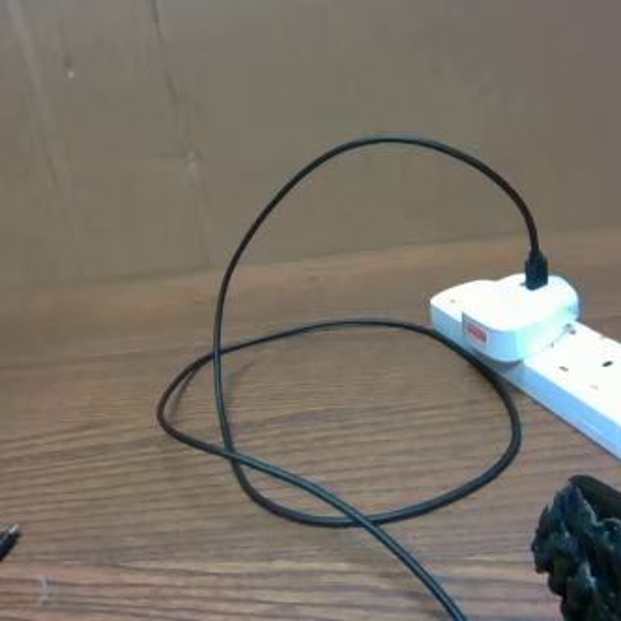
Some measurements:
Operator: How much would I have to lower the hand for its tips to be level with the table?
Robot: The drop is 7.2 in.
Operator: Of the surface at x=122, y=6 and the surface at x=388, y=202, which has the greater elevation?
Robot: It's the surface at x=122, y=6.
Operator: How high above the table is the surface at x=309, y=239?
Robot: Its height is 0.7 in.
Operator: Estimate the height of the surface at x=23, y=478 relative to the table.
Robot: Its height is 0.0 in.
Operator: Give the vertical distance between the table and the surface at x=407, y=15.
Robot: Its height is 8.6 in.
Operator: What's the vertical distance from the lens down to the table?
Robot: The camera is at 10.0 in.
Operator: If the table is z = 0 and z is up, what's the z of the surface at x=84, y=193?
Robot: It's 4.0 in up.
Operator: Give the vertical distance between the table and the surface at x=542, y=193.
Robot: Its height is 1.5 in.
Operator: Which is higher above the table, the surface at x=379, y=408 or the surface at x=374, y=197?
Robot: It's the surface at x=374, y=197.
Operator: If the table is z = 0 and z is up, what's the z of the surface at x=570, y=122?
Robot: It's 4.0 in up.
